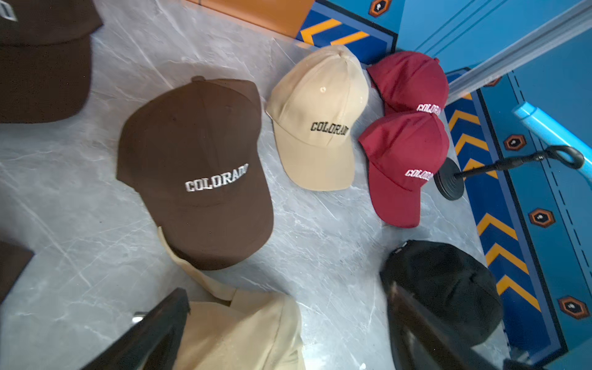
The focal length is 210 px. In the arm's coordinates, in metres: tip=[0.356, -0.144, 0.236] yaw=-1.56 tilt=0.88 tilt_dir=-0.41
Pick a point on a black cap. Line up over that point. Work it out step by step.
Black cap: at (449, 281)
Spot straight below the gripper: (221, 269)
Gap right in the image ~ 0.352 m
Gap up in the image ~ -0.027 m
Image right, in the arm's axes = (cos(yaw), sin(yaw)) = (cos(-1.56), sin(-1.56)) = (0.011, -1.000)
Image up, in the arm's axes = (-sin(yaw), cos(yaw)) = (1.000, 0.011)
Move = gap right * image right + gap up * image up = 0.352 * (0.011, -1.000) + (-0.027) * (1.000, 0.011) = (-0.023, -0.352) m
Goal = tip + move = (0.356, -0.144) + (-0.023, -0.352) = (0.333, -0.496) m
Length of the move = sqrt((-0.023)**2 + (-0.352)**2) = 0.353 m
Lined up before the move (within 0.02 m)? 0.353 >= 0.02, so no
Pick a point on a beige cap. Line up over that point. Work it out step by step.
Beige cap: at (317, 102)
Spot straight below the gripper: (221, 269)
Gap right in the image ~ 0.118 m
Gap up in the image ~ 0.233 m
Image right, in the arm's axes = (cos(yaw), sin(yaw)) = (cos(-1.56), sin(-1.56)) = (0.011, -1.000)
Image up, in the arm's axes = (-sin(yaw), cos(yaw)) = (1.000, 0.011)
Move = gap right * image right + gap up * image up = 0.118 * (0.011, -1.000) + 0.233 * (1.000, 0.011) = (0.234, -0.115) m
Goal = tip + move = (0.356, -0.144) + (0.234, -0.115) = (0.590, -0.259) m
Length of the move = sqrt(0.234**2 + (-0.115)**2) = 0.261 m
Lined up before the move (within 0.02 m)? 0.261 >= 0.02, so no
